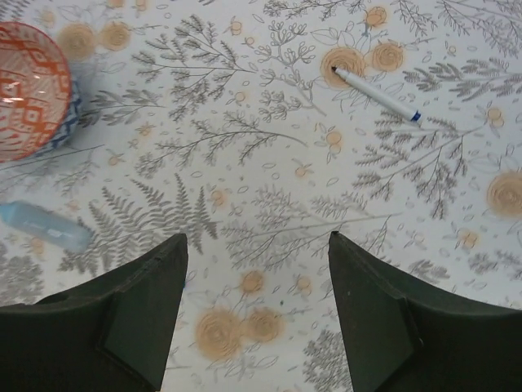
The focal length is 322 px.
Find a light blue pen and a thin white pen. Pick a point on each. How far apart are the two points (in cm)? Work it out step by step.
Light blue pen: pixel (45, 227), depth ≈ 29.0 cm
Thin white pen: pixel (377, 95), depth ≈ 28.0 cm
Difference in the image plane ≈ 32.1 cm
Depth difference = 29.0 − 28.0 = 1.0 cm
Total distance = √(difference in the image plane² + depth difference²) = √(32.1² + 1.0²) = 32.1 cm
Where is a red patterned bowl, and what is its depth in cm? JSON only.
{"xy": [33, 86], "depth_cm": 30.1}
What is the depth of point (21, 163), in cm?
31.2
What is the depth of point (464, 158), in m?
0.27
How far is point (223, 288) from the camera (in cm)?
28.5
